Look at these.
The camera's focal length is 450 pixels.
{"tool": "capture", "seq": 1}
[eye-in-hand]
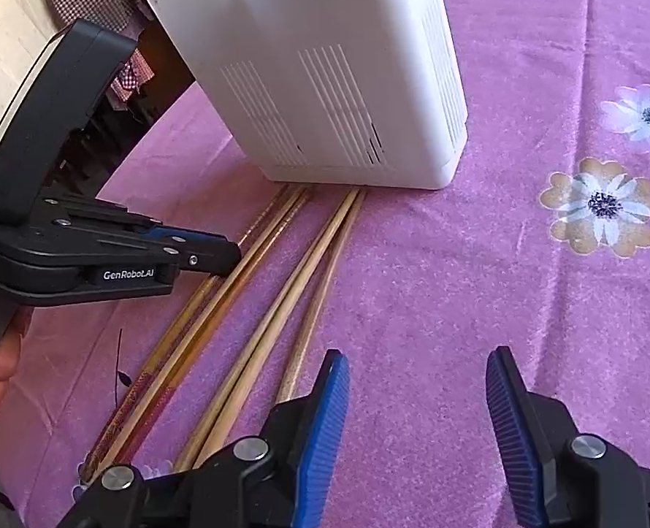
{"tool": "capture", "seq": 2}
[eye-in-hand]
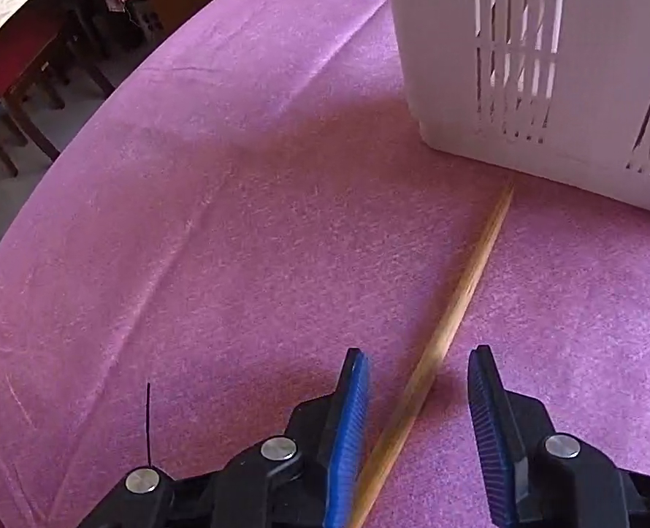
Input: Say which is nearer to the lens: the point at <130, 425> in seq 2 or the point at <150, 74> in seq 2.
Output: Pretty sure it's the point at <130, 425> in seq 2.
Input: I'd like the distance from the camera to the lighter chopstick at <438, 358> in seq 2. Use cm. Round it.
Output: 13 cm or so.
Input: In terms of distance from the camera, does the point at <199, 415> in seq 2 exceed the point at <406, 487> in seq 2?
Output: yes
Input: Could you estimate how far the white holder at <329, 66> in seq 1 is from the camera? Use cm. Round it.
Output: It's 19 cm away.
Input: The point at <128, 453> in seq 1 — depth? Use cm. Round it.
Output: Maybe 22 cm.
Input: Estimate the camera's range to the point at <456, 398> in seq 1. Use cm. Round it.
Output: That's 17 cm.
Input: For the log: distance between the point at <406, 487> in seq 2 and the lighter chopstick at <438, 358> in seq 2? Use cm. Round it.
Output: 4 cm or so.
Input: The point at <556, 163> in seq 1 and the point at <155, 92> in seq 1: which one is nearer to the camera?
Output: The point at <556, 163> in seq 1, I think.
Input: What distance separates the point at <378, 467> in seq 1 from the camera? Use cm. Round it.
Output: 16 cm or so.
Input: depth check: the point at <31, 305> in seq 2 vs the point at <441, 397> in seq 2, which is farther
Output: the point at <31, 305> in seq 2
